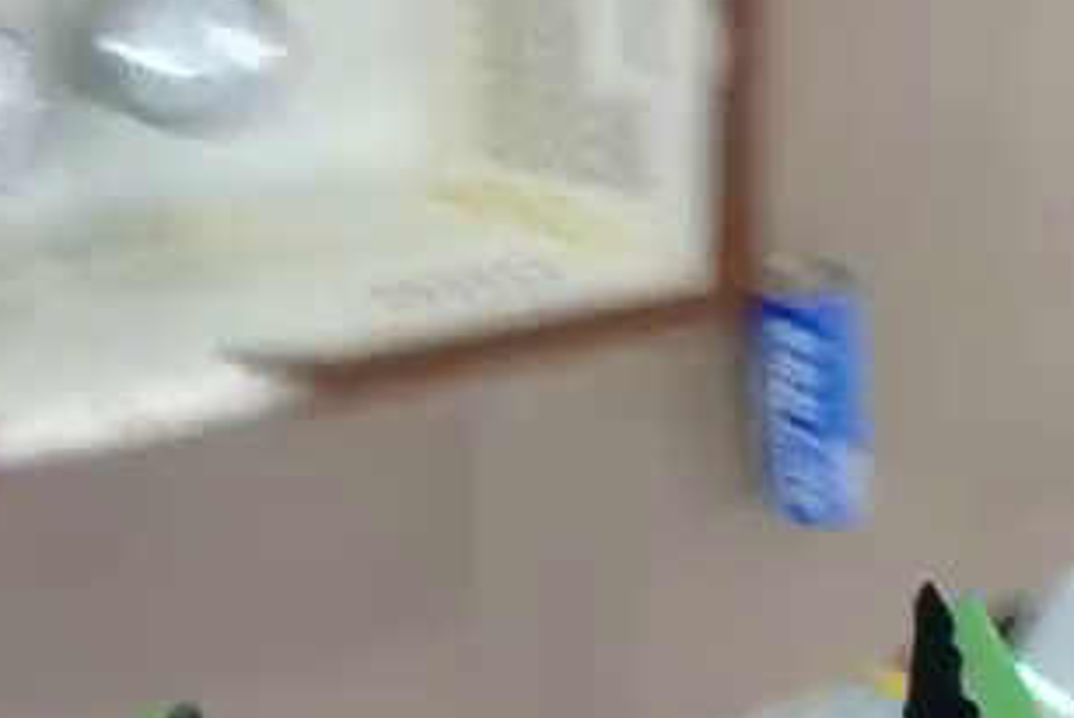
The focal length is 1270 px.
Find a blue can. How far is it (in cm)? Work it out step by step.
Location: (806, 327)
Endpoints: (753, 395), (865, 395)
Span in the image = 865 - 753 = 112 px
True span ~ 5.8 cm
Depth = focal length * true span / span in the image = 1270 * 5.8 / 112 = 65.8 cm
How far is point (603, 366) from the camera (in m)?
0.614
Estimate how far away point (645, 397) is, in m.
0.631
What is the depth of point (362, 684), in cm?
59.1
